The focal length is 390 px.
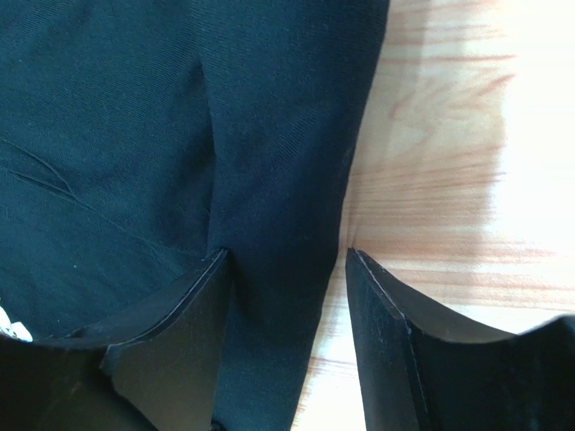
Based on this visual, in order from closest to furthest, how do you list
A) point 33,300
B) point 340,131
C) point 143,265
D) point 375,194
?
point 340,131, point 375,194, point 143,265, point 33,300

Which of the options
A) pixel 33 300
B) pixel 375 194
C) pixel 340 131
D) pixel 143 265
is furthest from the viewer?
pixel 33 300

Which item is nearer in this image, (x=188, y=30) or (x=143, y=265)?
(x=188, y=30)

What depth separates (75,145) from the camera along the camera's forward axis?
0.17m

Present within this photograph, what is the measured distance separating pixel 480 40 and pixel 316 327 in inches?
4.82

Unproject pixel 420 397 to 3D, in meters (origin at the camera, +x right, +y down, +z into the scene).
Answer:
(0.022, 0.030, 0.064)

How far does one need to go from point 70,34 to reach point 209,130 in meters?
0.07

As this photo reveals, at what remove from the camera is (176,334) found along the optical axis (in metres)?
0.08

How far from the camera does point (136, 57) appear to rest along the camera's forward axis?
149 mm

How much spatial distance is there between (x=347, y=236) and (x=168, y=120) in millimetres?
84

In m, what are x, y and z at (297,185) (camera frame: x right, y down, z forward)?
(0.003, -0.010, 0.128)

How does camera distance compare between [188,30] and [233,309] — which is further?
[233,309]

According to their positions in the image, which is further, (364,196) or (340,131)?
(364,196)

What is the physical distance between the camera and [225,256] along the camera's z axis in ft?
0.46

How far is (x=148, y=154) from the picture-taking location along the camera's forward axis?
0.16 m

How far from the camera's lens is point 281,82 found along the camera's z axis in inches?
4.56

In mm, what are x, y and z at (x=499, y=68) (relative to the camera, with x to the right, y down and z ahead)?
(63, -44, 114)

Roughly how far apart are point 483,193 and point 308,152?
0.06 metres

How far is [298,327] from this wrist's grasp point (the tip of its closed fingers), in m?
0.03

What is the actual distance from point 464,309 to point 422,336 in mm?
92

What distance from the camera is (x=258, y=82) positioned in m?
0.12

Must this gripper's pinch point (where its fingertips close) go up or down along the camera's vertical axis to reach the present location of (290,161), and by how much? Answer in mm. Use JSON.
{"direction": "up", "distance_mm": 34}

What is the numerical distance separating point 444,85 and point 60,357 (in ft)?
0.40

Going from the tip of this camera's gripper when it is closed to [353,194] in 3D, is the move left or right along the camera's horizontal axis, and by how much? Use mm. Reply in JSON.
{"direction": "right", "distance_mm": 25}

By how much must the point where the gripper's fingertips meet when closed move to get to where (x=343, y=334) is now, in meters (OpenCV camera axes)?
(0.025, 0.036, 0.019)

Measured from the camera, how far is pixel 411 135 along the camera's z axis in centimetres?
13.0

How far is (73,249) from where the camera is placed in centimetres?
21.3
